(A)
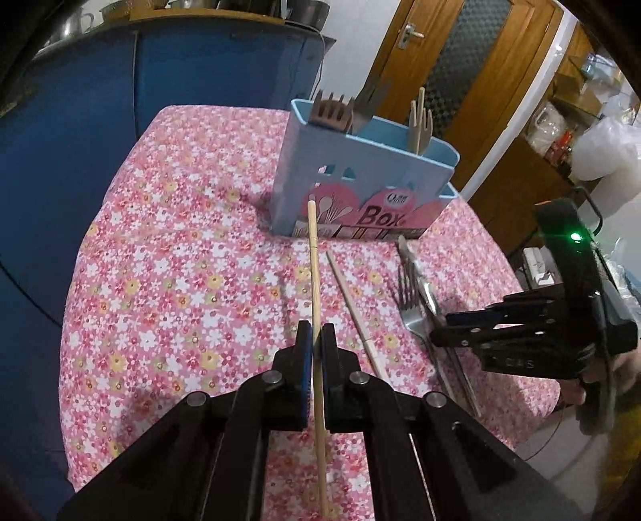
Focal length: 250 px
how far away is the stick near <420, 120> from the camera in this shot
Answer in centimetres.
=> about 19.3 centimetres
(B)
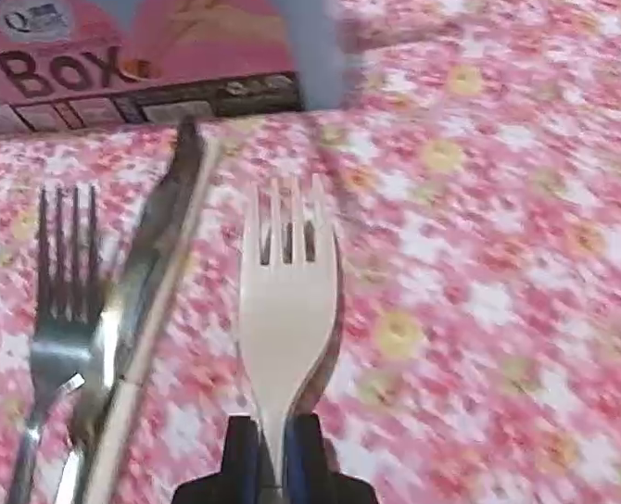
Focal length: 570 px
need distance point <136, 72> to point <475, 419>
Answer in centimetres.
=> about 15.7 centimetres
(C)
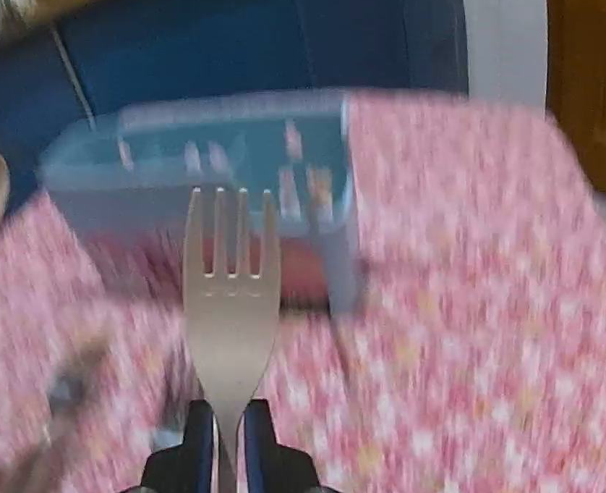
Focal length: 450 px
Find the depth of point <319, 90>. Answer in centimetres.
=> about 97.1 centimetres
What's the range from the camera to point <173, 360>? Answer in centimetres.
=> about 25.1 centimetres
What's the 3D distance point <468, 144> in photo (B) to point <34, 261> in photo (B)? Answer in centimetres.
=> about 15.1 centimetres
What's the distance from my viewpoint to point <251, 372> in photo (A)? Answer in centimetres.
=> about 14.6 centimetres
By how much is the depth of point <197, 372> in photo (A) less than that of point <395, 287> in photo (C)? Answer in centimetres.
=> 14.3 centimetres
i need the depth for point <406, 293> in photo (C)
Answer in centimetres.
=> about 27.0 centimetres
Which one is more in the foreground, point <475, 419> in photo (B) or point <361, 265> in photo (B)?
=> point <475, 419> in photo (B)
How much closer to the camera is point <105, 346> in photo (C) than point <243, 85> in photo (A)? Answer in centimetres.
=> 35.0 centimetres
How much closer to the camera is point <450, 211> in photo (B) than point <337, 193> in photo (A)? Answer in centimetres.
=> 3.1 centimetres
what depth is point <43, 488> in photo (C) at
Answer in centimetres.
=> about 18.8 centimetres
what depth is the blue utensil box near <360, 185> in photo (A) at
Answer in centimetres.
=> about 19.0 centimetres
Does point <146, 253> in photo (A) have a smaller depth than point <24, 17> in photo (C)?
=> yes
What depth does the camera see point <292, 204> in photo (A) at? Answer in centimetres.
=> about 20.1 centimetres
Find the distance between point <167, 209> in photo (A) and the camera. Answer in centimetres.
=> about 19.9 centimetres
